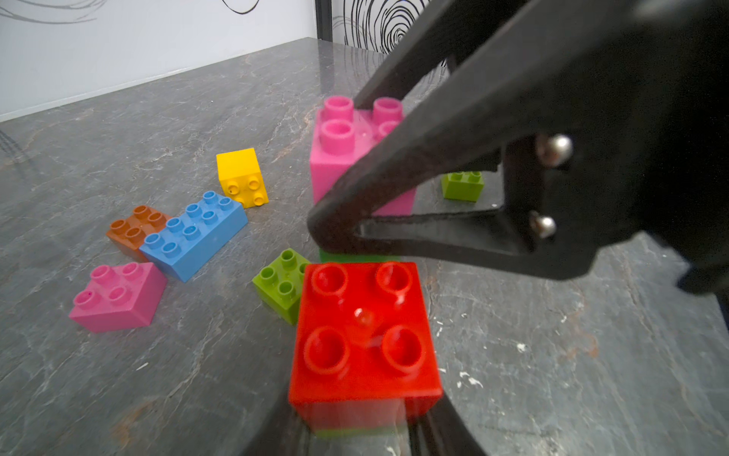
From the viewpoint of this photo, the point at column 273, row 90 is 16.2 in away.
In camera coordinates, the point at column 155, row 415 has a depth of 5.0 in.
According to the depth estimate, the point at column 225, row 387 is 5.4 in from the camera.
